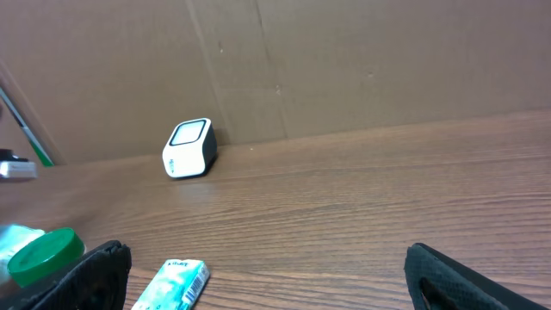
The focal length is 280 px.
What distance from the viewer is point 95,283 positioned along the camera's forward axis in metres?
0.07

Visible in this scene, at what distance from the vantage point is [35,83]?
0.78 m

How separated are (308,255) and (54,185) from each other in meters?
0.74

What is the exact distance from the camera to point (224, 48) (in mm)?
602

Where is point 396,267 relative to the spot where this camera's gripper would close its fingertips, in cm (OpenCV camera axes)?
(12.9, 8.4, 19.6)

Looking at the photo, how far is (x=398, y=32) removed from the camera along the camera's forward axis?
51.6cm

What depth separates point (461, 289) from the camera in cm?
7.1

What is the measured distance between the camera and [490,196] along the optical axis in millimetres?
350

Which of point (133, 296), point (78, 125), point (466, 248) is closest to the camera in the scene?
point (466, 248)

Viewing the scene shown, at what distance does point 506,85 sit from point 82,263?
0.68 meters

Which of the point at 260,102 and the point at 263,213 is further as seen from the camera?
the point at 260,102

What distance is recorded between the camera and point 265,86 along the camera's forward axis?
0.62m

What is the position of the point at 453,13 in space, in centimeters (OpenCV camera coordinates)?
(31.5, -24.5, 48.3)

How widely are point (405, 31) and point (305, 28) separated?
185 millimetres

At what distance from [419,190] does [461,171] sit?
3.05 inches

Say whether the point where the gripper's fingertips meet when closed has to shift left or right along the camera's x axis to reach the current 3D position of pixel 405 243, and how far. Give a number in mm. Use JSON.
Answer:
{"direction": "right", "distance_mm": 150}

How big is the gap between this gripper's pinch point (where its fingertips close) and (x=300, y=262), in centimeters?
25.1

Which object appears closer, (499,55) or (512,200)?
(512,200)

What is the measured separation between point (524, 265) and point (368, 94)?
395mm

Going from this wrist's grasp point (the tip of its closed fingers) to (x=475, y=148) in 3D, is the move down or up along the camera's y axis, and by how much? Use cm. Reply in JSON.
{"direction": "up", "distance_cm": 4.4}

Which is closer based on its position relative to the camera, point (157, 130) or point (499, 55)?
point (499, 55)

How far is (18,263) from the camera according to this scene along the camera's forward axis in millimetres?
303

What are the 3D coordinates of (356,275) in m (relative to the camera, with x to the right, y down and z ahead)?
(0.088, 0.128, 0.292)

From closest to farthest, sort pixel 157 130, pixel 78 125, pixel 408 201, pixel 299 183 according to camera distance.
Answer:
pixel 408 201
pixel 299 183
pixel 157 130
pixel 78 125

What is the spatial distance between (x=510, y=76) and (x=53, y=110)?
3.690ft

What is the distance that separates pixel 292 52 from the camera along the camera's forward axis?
0.58 meters

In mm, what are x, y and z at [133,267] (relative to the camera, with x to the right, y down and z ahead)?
(-193, 156, 381)
